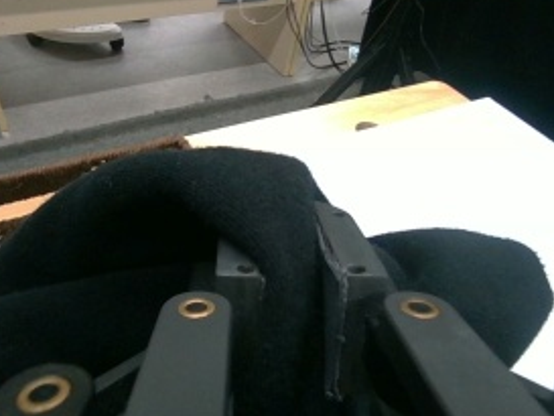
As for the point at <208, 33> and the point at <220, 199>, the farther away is the point at <208, 33>.
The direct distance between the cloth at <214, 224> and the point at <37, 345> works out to 5.8 cm.
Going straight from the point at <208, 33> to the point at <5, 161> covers 121.0 cm.
